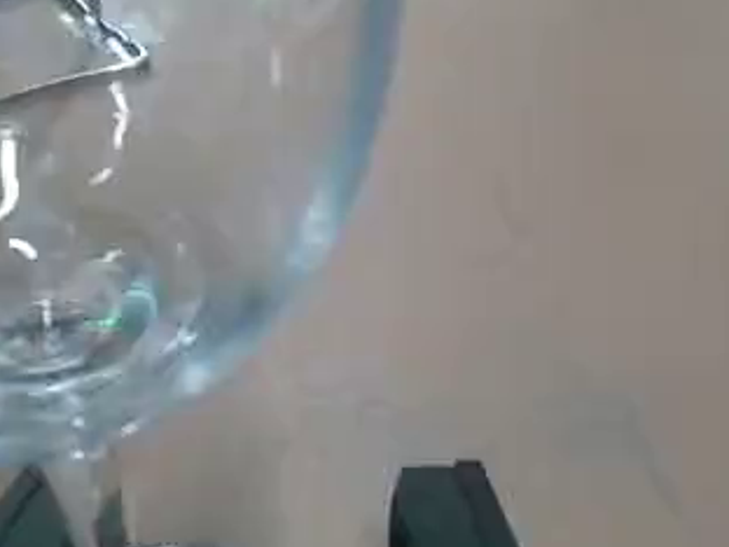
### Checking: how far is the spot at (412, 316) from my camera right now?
Roughly 25.1 centimeters.

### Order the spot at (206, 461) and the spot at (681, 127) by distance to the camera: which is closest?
The spot at (206, 461).

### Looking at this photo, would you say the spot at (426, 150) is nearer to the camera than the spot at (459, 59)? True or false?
True.

